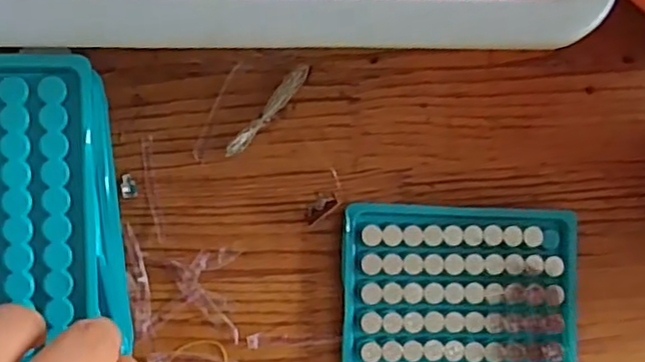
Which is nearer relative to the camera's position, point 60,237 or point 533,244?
point 60,237

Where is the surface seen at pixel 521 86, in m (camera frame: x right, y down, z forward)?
(0.115, -0.055, 0.414)

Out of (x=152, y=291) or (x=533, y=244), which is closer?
(x=152, y=291)

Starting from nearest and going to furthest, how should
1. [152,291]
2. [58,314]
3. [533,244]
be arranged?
[58,314]
[152,291]
[533,244]

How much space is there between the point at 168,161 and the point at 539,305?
0.719 ft

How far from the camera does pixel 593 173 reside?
16.50 inches

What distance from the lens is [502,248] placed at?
15.24 inches

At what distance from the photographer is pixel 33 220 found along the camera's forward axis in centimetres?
26.8

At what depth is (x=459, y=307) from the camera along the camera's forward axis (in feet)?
1.24

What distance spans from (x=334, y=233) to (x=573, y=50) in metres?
0.18

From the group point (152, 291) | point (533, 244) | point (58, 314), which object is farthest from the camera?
point (533, 244)

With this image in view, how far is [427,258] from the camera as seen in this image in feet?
1.24

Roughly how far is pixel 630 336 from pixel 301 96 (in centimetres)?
24.0

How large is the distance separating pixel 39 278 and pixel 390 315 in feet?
0.61

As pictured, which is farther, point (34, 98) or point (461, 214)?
point (461, 214)

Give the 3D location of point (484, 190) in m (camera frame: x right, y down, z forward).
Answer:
(0.092, 0.006, 0.404)

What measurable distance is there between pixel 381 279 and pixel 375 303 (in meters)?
0.01

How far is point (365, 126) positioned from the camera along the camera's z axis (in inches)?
15.31

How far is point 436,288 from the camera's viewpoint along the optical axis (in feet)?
1.23

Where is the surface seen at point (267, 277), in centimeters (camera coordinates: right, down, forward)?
(-3.0, 5.3, 36.9)

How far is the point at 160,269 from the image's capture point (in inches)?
13.95

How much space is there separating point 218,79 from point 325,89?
0.06m

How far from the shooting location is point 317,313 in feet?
1.23
